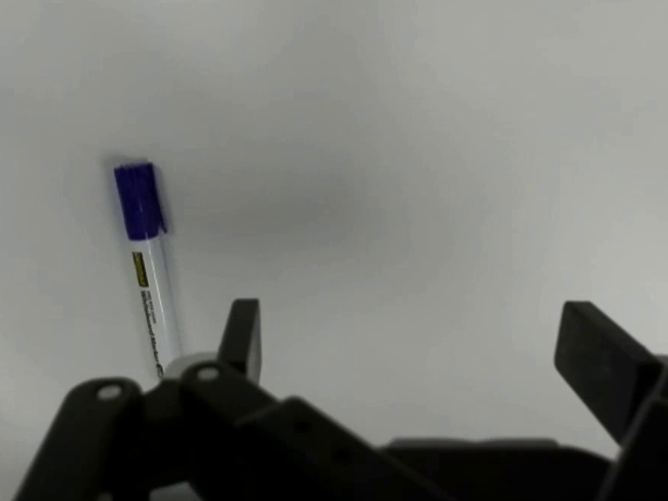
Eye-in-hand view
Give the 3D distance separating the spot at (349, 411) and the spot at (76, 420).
26.3 cm.
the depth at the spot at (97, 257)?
29.0 cm.
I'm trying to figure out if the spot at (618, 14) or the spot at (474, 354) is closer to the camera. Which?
The spot at (618, 14).
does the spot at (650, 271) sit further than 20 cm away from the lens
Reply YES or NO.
YES.
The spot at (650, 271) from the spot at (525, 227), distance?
8.7 cm.
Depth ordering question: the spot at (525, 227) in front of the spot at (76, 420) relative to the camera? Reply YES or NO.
NO.
